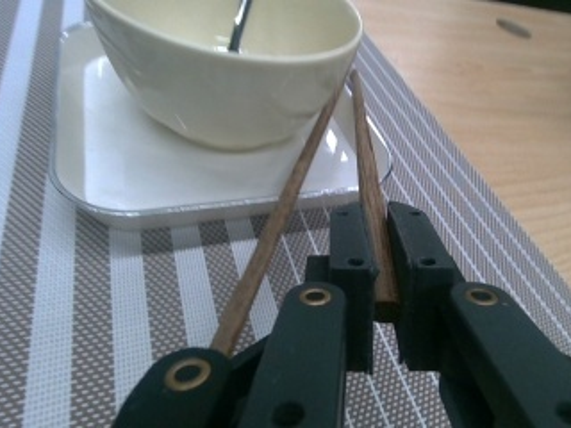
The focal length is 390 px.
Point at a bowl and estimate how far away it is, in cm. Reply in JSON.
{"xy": [236, 100], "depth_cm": 15.4}
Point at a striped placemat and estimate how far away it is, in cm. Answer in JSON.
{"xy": [86, 298], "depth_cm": 13.5}
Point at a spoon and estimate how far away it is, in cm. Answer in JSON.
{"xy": [236, 31], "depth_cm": 20.5}
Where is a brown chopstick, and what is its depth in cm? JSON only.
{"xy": [384, 312], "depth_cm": 8.4}
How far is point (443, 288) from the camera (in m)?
0.076
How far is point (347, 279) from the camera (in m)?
0.076
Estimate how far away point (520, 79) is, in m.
0.381
